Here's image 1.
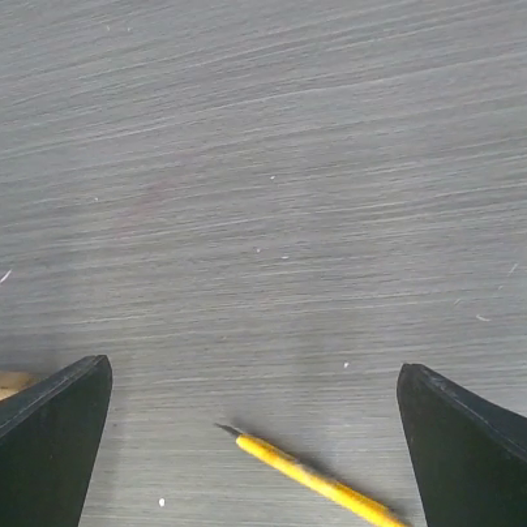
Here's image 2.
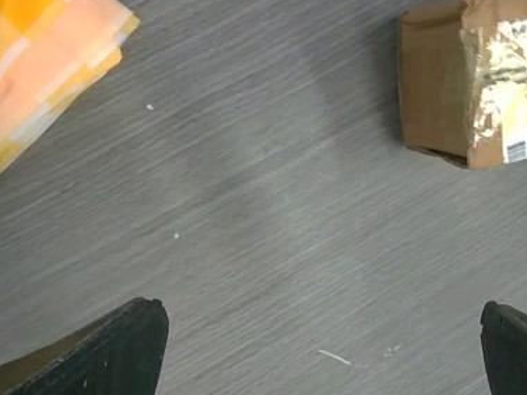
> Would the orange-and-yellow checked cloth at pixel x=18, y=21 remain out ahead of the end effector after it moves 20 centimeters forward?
Nope
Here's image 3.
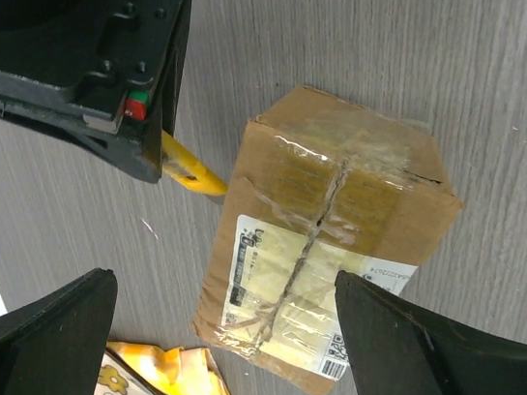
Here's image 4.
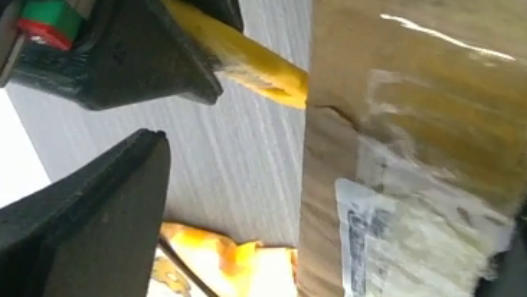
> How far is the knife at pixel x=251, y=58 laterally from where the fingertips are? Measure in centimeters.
Left 1.2 centimeters
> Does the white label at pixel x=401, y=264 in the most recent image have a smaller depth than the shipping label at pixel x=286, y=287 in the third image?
Yep
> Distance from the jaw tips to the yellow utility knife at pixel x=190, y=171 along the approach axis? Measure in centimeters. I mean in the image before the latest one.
~6.6 centimeters
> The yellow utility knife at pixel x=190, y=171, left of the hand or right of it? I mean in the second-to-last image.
Left
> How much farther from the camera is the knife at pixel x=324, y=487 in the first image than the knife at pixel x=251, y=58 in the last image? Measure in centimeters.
19.9 centimeters
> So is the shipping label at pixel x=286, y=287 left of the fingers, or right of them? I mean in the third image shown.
Right
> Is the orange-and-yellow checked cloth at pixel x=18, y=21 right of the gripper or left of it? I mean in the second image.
Left
